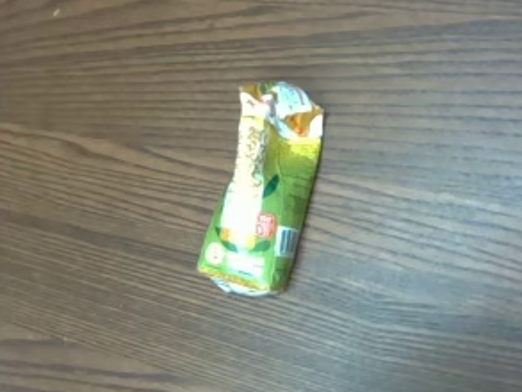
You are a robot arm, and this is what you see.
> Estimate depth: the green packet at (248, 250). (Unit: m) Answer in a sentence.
The camera sees the green packet at (248, 250) at a depth of 0.370 m.
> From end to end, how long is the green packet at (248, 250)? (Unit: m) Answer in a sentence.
Judging from the image, the green packet at (248, 250) is about 0.141 m long.
